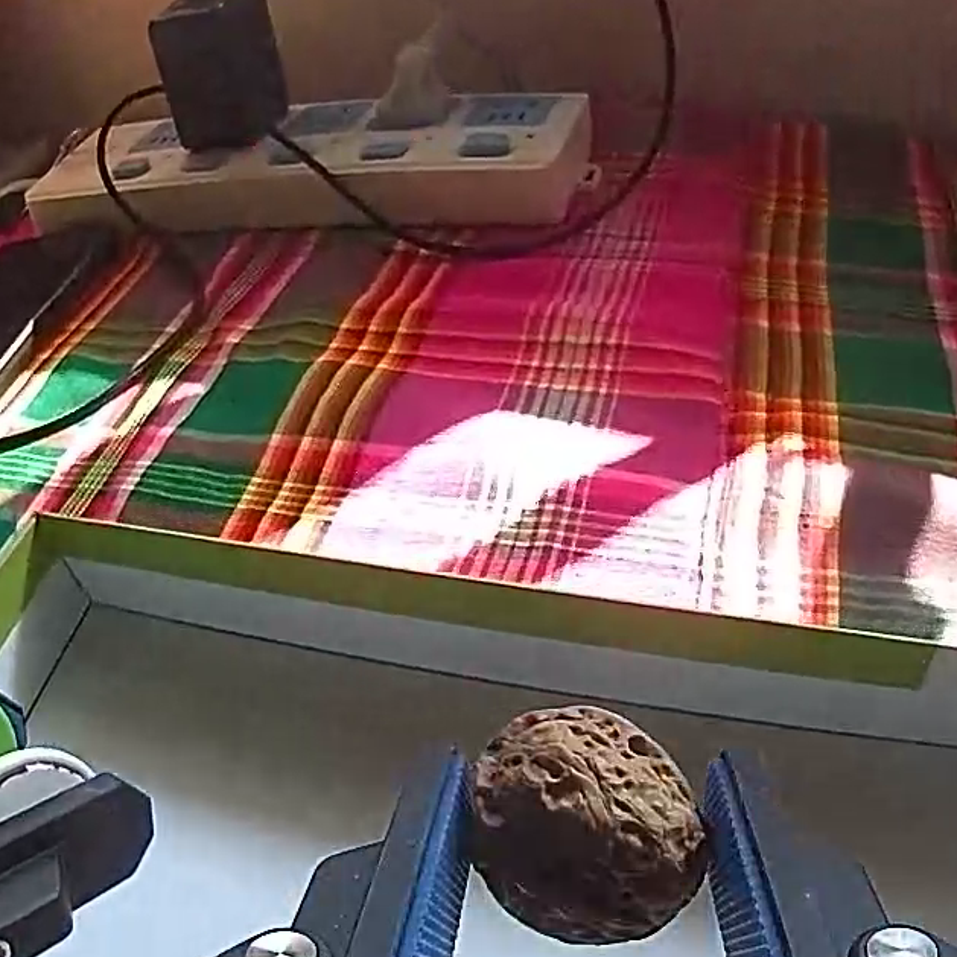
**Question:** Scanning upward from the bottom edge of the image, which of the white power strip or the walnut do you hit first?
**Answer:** The walnut.

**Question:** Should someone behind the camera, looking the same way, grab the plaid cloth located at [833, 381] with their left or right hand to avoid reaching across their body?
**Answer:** Right.

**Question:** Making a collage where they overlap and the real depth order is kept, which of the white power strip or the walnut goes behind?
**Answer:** The white power strip.

